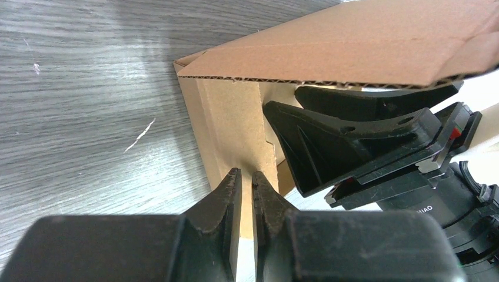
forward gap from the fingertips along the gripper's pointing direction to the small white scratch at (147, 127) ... 0.02 meters
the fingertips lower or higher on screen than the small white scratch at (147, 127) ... lower
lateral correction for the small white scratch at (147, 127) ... left
